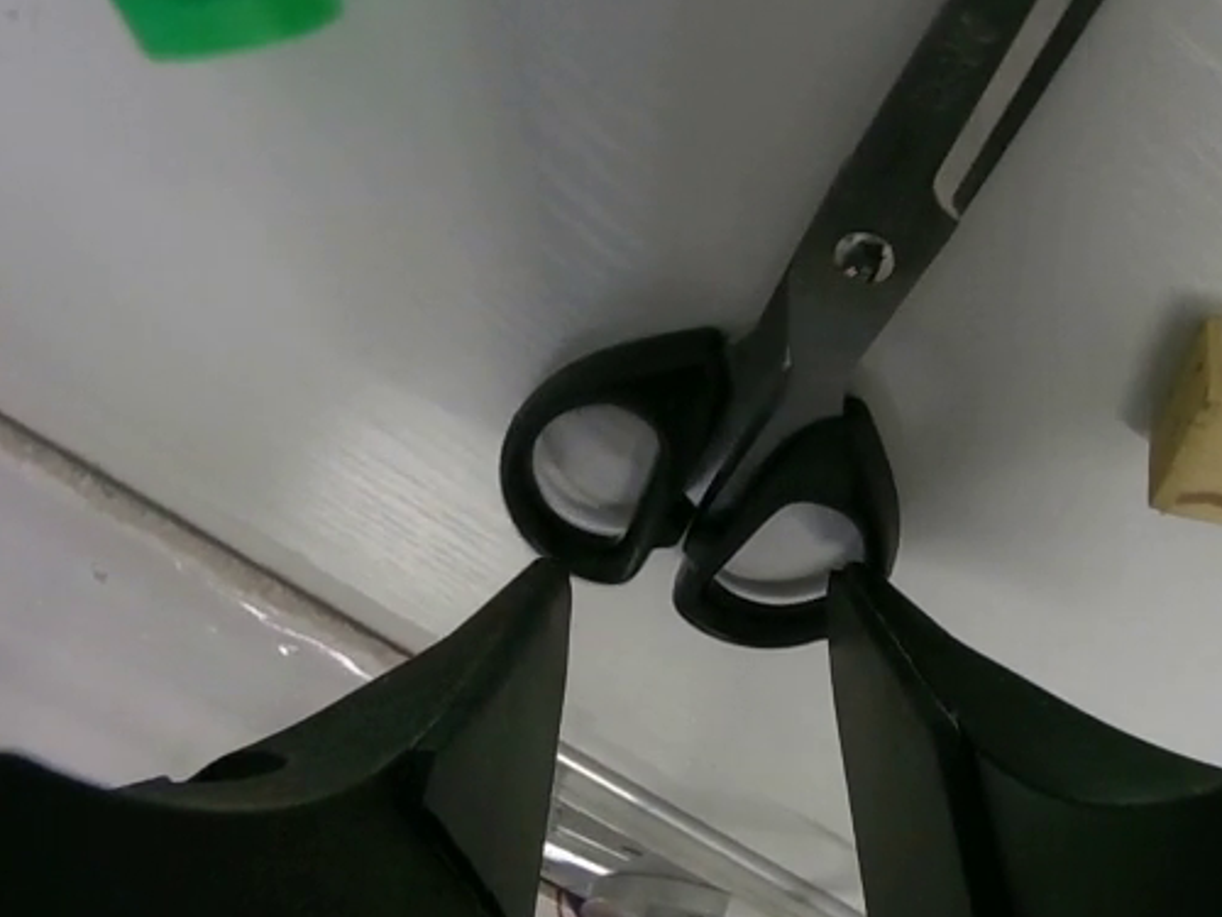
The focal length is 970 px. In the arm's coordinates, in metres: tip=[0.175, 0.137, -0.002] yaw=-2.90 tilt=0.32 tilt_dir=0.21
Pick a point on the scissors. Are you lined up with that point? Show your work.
Scissors: at (758, 426)
Where the gripper would land: (706, 544)
Offset right in the image ≈ 0.007 m
Offset up in the image ≈ 0.027 m
Image right, in the arm's axes = (cos(yaw), sin(yaw)) = (cos(-2.90), sin(-2.90)) = (-0.971, -0.239)
Image up, in the arm's axes = (-sin(yaw), cos(yaw)) = (0.239, -0.971)
Move = offset right * image right + offset up * image up = 0.007 * (-0.971, -0.239) + 0.027 * (0.239, -0.971) = (0.000, -0.028) m
Goal = tip + move = (0.175, 0.137) + (0.000, -0.028) = (0.175, 0.109) m
Distance to move = sqrt(0.000^2 + (-0.028)^2) = 0.028 m
Lined up (within 0.02 m)? 0.028 >= 0.02, so no
